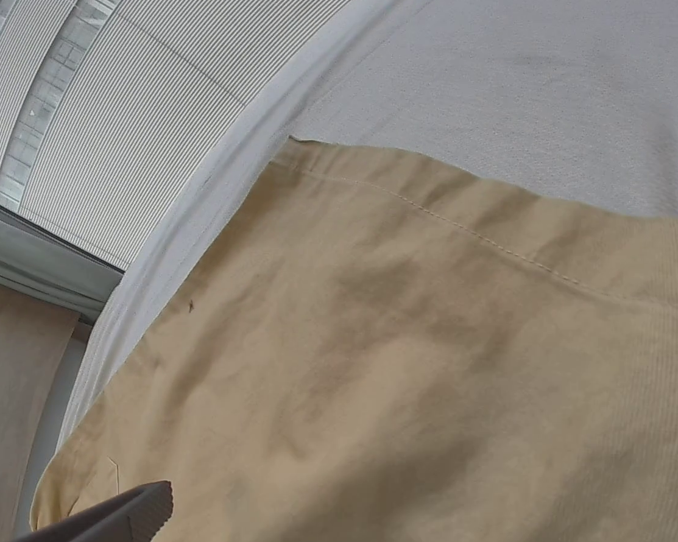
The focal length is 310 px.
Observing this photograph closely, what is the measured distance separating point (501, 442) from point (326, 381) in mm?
57

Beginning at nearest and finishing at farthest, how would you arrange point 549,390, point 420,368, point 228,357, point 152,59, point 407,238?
point 549,390 → point 420,368 → point 407,238 → point 228,357 → point 152,59

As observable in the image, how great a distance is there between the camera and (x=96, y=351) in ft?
2.240

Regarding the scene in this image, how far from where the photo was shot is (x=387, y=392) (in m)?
0.083

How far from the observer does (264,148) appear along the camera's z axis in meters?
0.338

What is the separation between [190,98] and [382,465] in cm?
114.9

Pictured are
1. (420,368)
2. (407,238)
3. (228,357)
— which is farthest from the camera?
(228,357)

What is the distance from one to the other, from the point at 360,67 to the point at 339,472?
1.016 ft

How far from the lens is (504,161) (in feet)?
0.338

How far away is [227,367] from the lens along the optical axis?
0.140 m

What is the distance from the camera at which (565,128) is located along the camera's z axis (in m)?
0.091

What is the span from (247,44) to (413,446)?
3.746 feet

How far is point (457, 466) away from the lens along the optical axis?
0.060 metres

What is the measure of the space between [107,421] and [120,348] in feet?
0.948

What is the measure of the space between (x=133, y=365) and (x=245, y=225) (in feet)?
0.448

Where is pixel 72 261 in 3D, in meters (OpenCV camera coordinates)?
(-0.983, -0.075, 0.953)

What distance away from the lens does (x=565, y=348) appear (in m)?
0.061

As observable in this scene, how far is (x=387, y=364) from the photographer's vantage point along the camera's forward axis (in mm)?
89

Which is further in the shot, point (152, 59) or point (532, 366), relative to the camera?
point (152, 59)

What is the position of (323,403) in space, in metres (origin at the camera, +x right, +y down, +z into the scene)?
(-0.005, 0.042, 0.096)

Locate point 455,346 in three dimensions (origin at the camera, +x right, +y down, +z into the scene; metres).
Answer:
(0.031, 0.019, 0.078)

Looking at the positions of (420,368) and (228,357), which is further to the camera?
(228,357)

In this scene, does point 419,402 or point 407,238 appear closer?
point 419,402
